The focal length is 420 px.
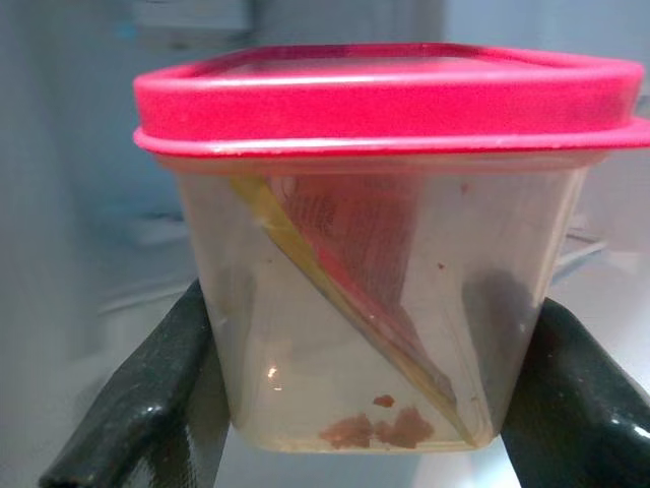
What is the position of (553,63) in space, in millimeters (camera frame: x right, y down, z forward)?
(44, -36, 80)

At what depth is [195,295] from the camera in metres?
0.077

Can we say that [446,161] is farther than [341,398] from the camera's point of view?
No

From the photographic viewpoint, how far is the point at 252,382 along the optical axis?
0.245ft

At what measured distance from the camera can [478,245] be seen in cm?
6.1

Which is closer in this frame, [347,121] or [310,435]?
[347,121]

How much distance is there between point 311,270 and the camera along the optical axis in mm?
63

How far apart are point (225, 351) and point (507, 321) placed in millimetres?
47

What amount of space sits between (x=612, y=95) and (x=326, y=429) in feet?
0.242

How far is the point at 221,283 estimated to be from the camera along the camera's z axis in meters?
0.063

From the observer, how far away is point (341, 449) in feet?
0.277

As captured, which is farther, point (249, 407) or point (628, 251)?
point (628, 251)

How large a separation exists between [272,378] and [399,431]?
0.091 ft

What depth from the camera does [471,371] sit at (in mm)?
71

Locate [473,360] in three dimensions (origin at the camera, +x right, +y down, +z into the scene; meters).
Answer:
(0.025, 0.019, 0.070)

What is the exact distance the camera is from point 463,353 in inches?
2.74

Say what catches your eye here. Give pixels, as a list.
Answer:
- pink-lidded container (371,254)
